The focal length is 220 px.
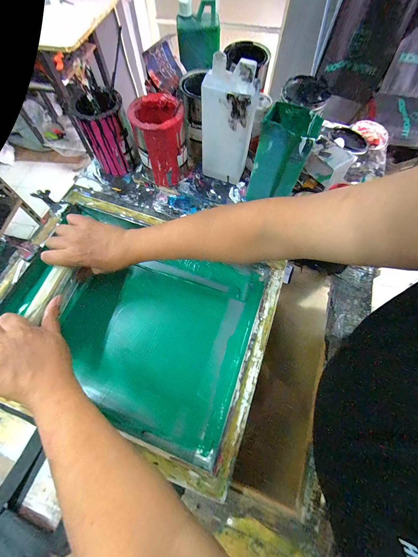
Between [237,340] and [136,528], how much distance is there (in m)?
0.29

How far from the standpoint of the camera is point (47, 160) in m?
1.66

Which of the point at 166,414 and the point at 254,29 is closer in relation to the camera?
the point at 166,414

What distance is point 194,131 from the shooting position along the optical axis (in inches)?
20.61

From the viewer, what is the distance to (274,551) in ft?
1.02

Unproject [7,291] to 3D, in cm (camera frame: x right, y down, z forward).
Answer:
(-37.2, 2.5, 41.0)

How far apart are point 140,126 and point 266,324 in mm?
440

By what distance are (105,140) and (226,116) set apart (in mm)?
283

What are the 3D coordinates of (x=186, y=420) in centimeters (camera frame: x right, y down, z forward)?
(-3.8, 24.0, 37.5)

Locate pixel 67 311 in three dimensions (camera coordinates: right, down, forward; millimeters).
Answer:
(-259, 60, 405)

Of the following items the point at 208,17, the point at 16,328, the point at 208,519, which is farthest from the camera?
the point at 208,17

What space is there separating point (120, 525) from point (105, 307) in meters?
0.32

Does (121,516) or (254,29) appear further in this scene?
(254,29)

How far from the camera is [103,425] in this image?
0.26 metres

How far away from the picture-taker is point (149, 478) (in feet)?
0.74

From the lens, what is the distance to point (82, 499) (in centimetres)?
20.0

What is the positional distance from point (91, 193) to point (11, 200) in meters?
0.78

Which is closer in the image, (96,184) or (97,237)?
(97,237)

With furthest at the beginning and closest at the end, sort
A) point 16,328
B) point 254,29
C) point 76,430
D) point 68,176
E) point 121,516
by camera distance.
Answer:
1. point 68,176
2. point 254,29
3. point 16,328
4. point 76,430
5. point 121,516

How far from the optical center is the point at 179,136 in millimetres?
451

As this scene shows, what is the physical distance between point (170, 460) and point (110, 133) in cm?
62.7

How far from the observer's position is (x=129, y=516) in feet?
0.64

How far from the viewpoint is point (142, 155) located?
485 millimetres
